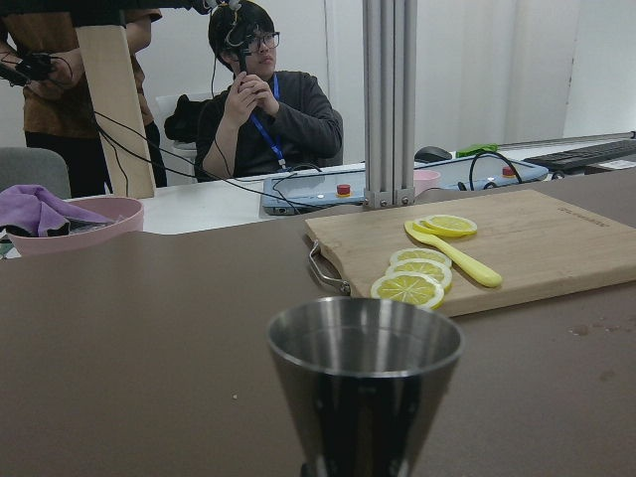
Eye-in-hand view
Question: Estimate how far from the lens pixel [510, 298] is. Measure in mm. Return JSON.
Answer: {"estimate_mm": 391}

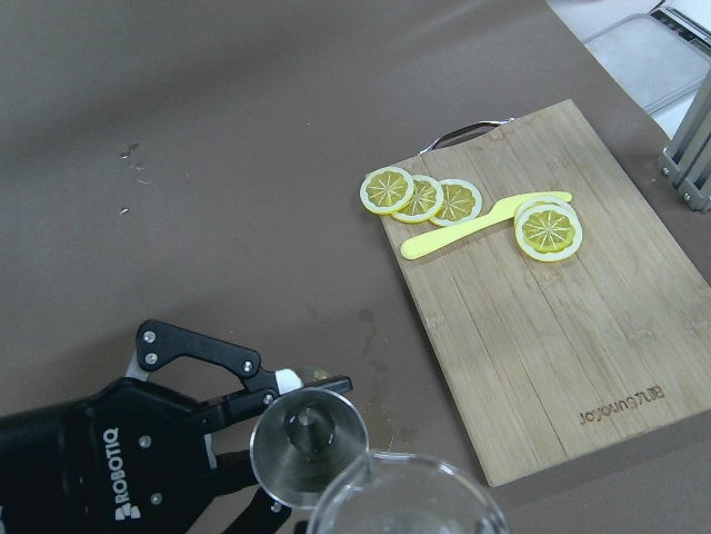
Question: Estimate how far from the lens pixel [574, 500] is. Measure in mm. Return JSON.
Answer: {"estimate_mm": 398}

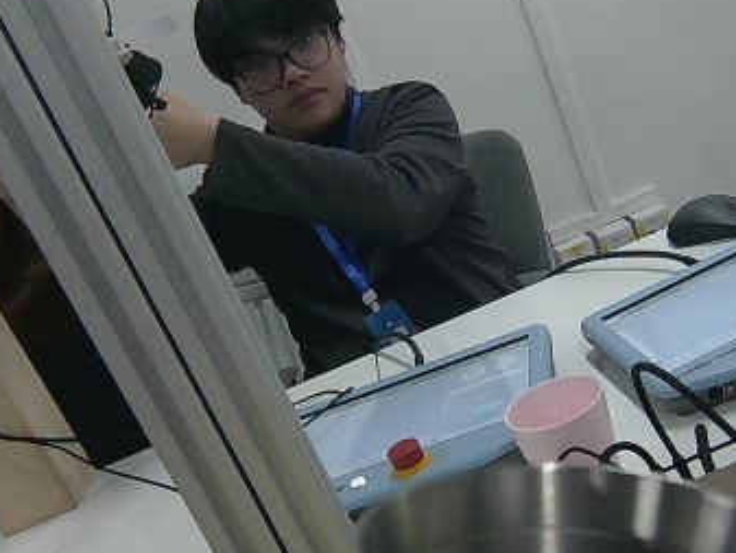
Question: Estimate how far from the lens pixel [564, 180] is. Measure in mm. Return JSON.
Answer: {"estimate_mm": 2412}

